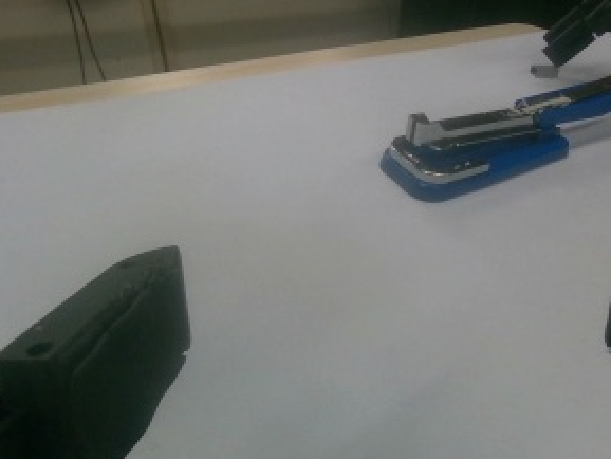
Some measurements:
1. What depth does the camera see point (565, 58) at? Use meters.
Approx. 0.409 meters.
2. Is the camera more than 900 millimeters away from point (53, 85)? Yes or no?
Yes.
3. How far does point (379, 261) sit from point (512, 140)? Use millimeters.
Approx. 141 millimeters.
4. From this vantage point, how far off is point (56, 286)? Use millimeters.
Approx. 218 millimeters.
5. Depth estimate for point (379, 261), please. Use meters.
Approx. 0.228 meters.
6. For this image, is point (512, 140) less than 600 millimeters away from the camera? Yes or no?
Yes.
